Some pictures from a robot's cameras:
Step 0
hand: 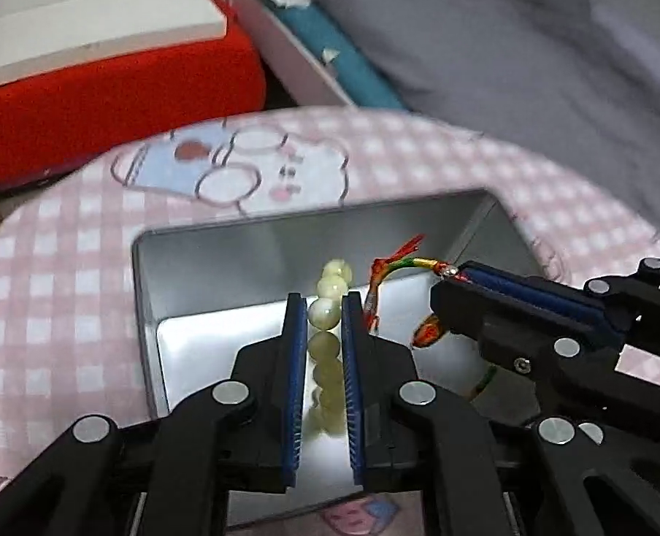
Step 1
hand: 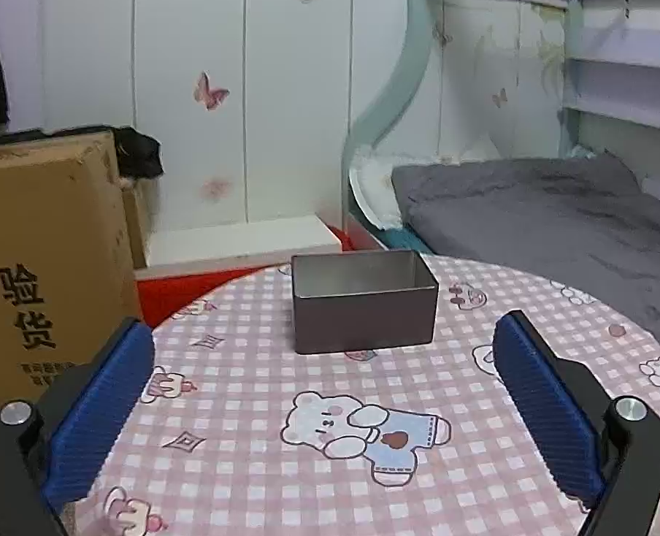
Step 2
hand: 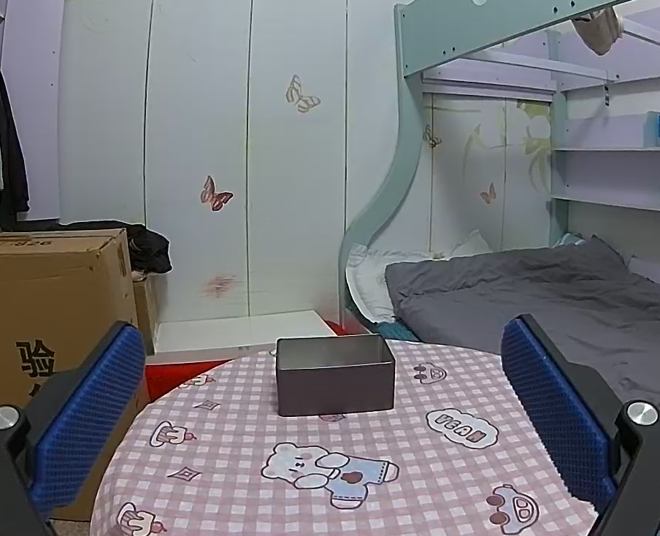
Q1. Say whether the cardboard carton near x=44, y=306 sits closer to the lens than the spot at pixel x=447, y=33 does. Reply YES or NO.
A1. YES

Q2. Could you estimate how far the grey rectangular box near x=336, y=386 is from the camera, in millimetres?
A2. 530

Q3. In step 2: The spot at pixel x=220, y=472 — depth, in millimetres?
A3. 420

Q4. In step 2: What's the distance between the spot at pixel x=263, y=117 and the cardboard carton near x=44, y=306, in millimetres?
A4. 1091

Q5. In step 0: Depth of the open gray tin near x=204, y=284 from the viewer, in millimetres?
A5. 171

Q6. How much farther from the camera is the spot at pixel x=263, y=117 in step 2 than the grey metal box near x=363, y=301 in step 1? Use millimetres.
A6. 1219

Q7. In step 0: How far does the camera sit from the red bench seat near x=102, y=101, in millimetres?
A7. 876

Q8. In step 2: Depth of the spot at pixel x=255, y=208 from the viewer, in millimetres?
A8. 1720

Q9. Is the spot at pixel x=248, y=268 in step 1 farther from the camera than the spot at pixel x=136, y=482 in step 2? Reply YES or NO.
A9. YES

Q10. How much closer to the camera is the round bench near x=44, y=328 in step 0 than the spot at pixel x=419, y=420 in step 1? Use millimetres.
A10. 187

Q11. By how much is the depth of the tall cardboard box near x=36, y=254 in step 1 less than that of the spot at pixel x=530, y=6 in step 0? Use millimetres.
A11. 223

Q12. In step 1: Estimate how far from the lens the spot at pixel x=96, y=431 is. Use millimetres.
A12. 81

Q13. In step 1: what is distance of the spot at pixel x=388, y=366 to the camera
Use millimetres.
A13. 429

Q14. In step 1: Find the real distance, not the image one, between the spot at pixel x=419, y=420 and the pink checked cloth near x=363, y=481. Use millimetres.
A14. 79

